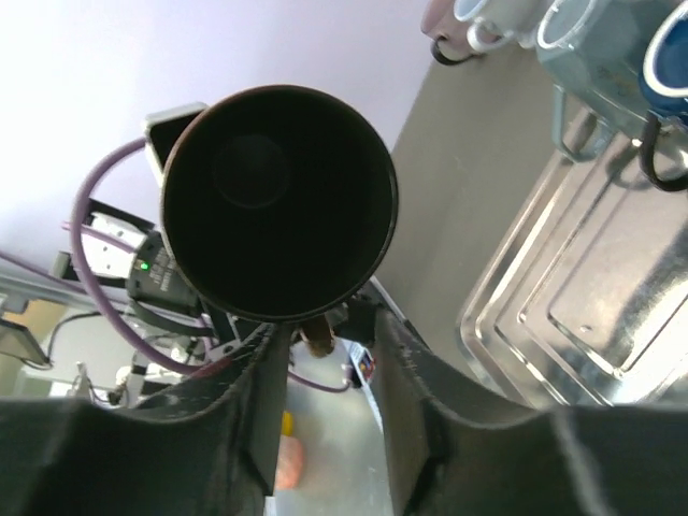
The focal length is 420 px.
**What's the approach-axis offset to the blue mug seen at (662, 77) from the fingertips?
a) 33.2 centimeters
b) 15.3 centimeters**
b)

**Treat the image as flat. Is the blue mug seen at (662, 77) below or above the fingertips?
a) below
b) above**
b)

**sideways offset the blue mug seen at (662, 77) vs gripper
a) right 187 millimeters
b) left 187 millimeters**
a)

